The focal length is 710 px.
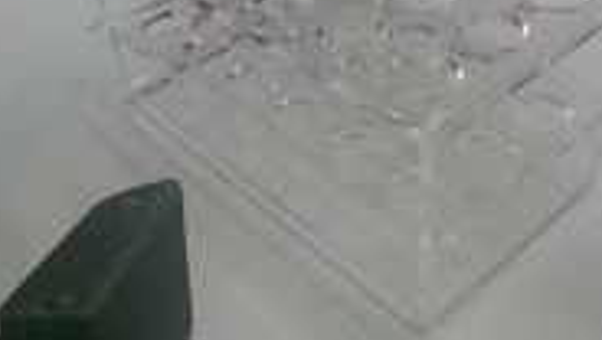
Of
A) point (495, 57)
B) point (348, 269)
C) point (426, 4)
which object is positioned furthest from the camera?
point (348, 269)

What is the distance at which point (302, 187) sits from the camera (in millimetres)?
228

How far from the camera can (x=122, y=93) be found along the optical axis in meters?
0.29

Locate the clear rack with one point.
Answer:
[364,89]

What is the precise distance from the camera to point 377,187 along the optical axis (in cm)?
19.1

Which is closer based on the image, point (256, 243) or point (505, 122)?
point (505, 122)

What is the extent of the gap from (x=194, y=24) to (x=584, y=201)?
132mm

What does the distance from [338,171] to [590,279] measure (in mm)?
80

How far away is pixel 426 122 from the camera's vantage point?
0.15 meters

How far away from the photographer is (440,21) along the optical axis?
176 mm

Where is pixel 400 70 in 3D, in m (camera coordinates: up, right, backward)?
(0.023, 0.023, -0.166)

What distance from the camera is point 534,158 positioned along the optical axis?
19.2cm

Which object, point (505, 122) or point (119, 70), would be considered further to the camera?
point (119, 70)

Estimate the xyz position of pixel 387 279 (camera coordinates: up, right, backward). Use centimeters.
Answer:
(-3.2, 2.6, -20.5)

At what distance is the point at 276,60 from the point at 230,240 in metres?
0.07

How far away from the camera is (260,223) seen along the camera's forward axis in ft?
0.75

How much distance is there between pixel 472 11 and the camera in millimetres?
178

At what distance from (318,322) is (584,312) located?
2.94 inches
